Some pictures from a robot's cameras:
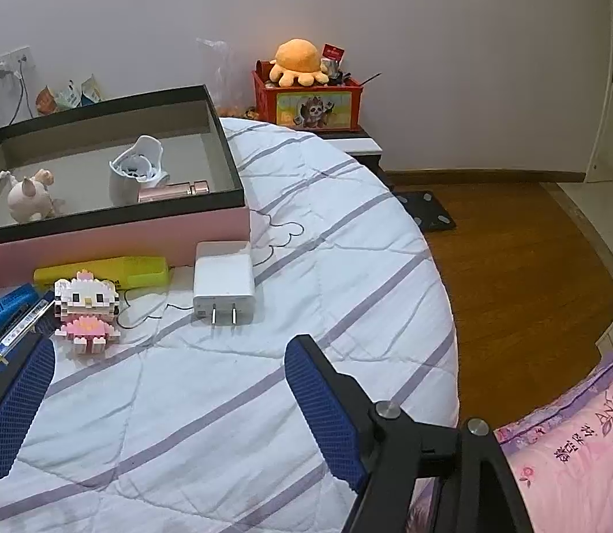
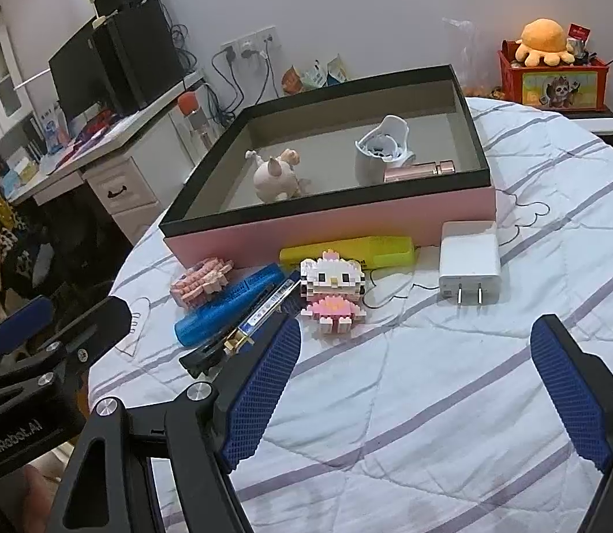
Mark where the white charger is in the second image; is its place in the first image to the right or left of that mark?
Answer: left
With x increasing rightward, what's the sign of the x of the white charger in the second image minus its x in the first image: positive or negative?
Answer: positive
